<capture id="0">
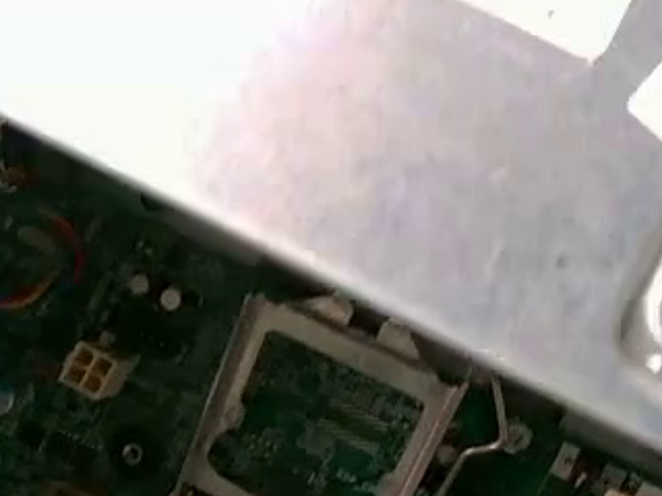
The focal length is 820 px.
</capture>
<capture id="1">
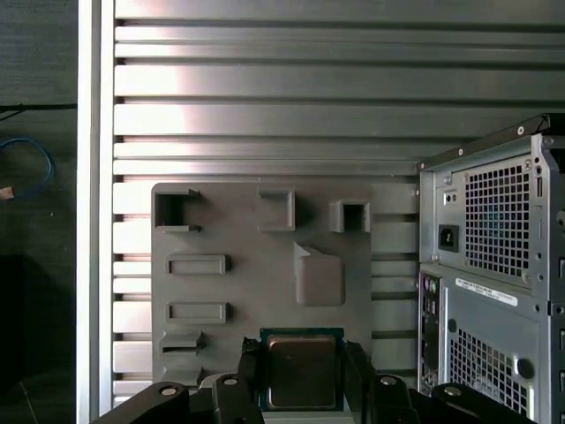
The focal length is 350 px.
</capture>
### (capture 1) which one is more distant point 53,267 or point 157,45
point 53,267

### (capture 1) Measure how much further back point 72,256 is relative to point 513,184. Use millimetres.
about 944 millimetres

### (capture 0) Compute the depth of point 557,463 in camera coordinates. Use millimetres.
about 183 millimetres

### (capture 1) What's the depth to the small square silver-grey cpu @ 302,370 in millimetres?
about 149 millimetres

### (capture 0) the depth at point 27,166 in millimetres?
about 197 millimetres

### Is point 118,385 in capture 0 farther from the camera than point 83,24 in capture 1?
no

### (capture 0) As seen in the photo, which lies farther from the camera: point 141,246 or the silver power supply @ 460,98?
point 141,246

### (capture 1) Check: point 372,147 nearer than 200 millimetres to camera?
no

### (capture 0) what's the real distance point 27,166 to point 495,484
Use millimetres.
about 129 millimetres

